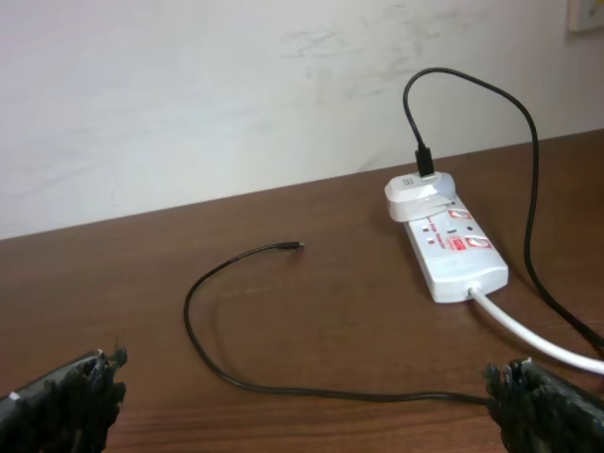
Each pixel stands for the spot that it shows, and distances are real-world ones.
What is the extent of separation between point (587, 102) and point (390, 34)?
29.8cm

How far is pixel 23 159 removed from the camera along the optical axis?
0.64m

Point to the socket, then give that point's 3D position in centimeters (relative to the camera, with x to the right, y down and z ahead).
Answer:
(451, 243), at (13.7, 1.6, 37.1)

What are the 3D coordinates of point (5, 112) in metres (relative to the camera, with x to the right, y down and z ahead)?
(-0.433, -0.167, 0.601)

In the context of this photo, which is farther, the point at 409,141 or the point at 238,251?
the point at 409,141

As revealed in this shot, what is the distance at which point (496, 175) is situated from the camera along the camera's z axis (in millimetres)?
528

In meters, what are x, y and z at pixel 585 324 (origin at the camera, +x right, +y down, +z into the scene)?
(0.212, 0.073, 0.298)

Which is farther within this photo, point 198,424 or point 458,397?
point 198,424

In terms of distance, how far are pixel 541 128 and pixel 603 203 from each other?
202 millimetres

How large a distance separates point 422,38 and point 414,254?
11.95 inches

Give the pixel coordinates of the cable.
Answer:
(199, 347)

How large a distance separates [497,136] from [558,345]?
391 mm

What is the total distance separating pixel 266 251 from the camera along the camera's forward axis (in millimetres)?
491

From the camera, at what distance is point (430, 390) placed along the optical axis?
0.28m

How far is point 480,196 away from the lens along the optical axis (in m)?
0.49

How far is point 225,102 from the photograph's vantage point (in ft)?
1.92

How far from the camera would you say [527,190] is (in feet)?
1.56

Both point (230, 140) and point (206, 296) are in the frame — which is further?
point (230, 140)

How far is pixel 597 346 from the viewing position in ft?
0.92
